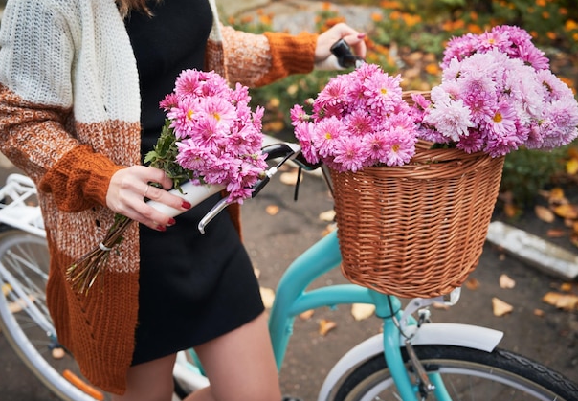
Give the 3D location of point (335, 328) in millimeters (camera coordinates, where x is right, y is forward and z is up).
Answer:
(244, 3219, -673)

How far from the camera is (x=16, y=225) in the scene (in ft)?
7.14

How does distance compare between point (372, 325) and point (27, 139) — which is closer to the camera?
point (27, 139)

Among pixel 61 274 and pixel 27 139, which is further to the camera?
pixel 61 274

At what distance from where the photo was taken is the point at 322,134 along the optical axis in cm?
130

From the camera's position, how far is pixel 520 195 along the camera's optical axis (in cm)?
378

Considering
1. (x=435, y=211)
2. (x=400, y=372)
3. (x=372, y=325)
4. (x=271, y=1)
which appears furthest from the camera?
(x=271, y=1)

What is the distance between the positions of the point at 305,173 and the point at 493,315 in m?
1.80

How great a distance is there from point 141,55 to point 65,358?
74.4 inches

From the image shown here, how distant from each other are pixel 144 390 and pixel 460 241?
102 cm

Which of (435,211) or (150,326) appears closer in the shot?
(435,211)

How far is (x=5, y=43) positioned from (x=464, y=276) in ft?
3.93

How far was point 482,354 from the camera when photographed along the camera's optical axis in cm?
164

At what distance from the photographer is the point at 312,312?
334 centimetres

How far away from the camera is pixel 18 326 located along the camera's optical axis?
264 cm

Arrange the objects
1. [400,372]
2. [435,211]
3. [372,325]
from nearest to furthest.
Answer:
[435,211] < [400,372] < [372,325]

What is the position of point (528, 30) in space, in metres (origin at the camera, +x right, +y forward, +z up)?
(2.25, 5.77, 1.60)

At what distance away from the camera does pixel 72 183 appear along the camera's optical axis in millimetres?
1383

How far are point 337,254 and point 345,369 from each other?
0.36 m

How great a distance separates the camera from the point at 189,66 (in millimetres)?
1690

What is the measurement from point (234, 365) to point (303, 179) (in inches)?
108

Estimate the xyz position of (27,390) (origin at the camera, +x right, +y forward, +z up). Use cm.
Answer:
(-124, 290, -90)

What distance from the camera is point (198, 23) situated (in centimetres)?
166
